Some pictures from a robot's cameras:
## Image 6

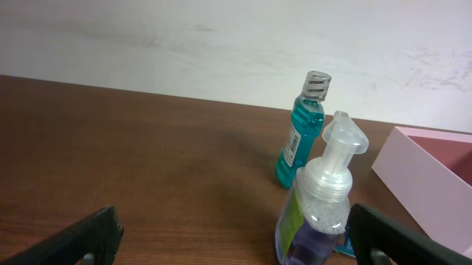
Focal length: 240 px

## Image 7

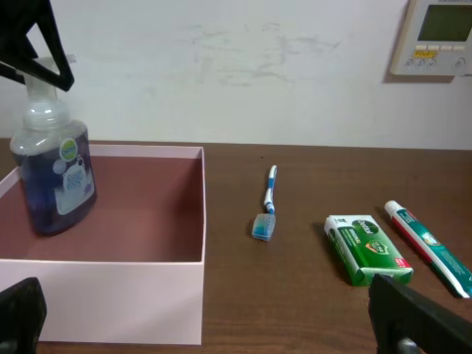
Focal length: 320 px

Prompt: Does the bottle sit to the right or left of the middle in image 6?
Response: Right.

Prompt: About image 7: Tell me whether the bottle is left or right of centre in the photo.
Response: Left.

